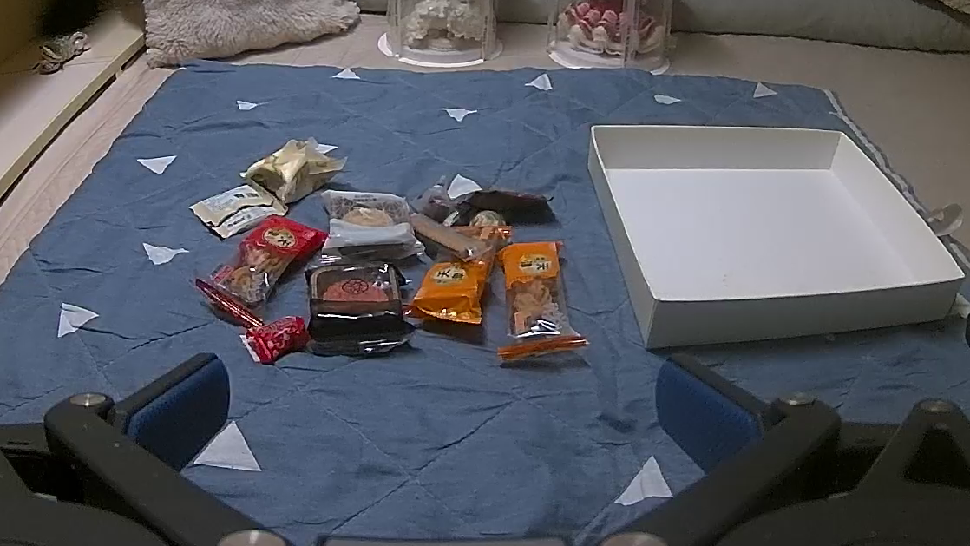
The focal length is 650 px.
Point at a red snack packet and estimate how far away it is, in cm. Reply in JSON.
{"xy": [272, 243], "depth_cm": 52.7}
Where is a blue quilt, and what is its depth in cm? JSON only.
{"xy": [432, 439], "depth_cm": 39.9}
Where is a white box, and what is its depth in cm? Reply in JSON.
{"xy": [740, 232], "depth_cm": 59.2}
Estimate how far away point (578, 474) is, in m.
0.39
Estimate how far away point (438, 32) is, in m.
0.96
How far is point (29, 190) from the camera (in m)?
0.60
